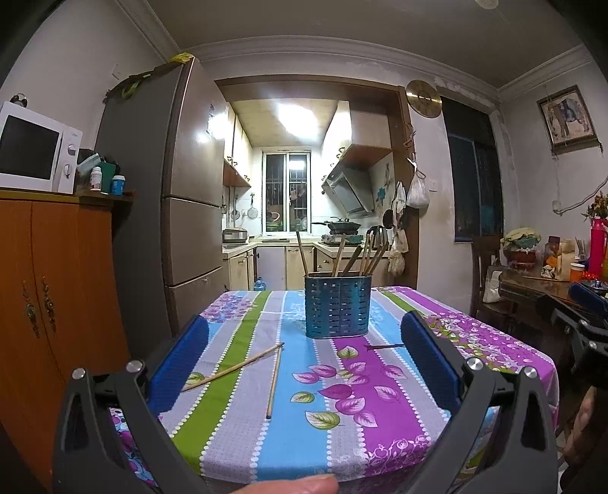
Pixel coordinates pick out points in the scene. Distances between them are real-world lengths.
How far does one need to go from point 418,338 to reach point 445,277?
1796 millimetres

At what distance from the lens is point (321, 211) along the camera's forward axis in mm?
3657

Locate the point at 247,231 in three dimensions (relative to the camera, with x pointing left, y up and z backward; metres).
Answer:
(0.891, 0.312, -3.551)

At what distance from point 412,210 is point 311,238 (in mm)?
2083

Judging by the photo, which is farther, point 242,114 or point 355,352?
point 242,114

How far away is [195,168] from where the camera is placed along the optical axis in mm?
934

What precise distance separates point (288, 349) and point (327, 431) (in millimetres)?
231

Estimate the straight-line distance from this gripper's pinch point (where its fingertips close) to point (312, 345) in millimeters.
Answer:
370

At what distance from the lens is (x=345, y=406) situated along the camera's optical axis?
0.266 meters

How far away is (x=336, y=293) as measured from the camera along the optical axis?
0.486 metres

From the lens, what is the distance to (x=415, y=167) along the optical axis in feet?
4.725

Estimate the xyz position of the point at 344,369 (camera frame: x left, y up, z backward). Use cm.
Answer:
(-6.9, -20.3, -36.4)

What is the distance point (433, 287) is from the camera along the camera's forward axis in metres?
1.551

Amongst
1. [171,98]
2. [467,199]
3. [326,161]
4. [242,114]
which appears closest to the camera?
[171,98]

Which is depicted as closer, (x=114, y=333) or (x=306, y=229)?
(x=114, y=333)

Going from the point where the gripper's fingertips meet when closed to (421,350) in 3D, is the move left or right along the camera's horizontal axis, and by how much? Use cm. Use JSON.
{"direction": "right", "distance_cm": 5.2}

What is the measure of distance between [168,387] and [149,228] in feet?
3.019

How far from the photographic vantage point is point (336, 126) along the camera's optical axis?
2.199 m

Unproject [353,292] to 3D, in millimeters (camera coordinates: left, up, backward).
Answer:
(-106, -86, -488)

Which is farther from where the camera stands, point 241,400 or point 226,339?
point 226,339

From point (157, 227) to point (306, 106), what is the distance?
2.171 meters

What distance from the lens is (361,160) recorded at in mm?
2146

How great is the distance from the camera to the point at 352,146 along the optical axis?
1776 mm

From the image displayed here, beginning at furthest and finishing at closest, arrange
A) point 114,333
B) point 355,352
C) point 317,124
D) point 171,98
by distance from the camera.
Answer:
point 317,124 → point 171,98 → point 114,333 → point 355,352

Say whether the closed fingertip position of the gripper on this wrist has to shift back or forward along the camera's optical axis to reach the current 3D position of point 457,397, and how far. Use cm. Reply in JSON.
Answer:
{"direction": "back", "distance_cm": 7.5}

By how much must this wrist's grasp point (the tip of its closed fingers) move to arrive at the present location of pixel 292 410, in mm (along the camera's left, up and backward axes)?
(17, -179, -131)

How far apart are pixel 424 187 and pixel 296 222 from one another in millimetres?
2506
